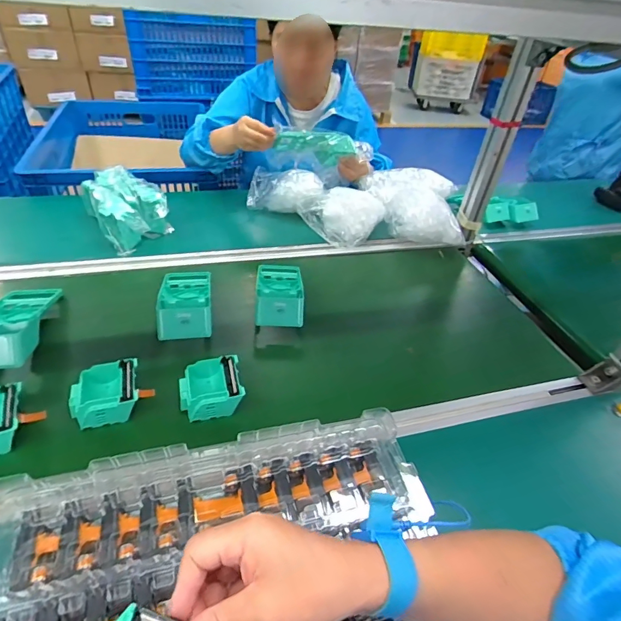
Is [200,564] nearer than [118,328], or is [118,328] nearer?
[200,564]

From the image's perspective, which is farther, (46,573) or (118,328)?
(118,328)

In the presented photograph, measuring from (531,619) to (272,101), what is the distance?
1.20 m

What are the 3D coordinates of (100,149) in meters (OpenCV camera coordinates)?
(-0.705, -0.540, 1.369)

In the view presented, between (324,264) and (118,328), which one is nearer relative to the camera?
(118,328)

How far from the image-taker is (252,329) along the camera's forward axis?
683 mm

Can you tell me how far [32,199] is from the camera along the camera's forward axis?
3.267ft

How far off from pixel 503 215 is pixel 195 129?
92.0 centimetres

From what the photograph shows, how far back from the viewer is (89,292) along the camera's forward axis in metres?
0.73

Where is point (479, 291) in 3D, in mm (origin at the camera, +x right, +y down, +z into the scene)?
(401, -46, 968)

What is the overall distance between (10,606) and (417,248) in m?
0.94

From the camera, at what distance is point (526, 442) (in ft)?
1.92

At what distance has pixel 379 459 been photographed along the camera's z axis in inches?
17.14

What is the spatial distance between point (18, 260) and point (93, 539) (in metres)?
0.66

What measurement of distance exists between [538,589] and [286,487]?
0.732 ft

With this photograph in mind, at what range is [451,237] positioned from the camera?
94.5 centimetres

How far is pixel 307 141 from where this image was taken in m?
0.95

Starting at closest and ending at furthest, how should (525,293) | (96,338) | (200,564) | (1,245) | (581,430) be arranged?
(200,564)
(581,430)
(96,338)
(1,245)
(525,293)

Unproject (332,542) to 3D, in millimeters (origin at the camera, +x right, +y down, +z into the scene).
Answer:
(14, 151, 265)

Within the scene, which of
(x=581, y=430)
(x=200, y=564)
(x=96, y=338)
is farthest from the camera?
(x=96, y=338)

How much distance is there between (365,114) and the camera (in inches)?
48.15

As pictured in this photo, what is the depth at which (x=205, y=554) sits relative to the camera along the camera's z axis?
0.25 m

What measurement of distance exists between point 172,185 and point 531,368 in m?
1.00
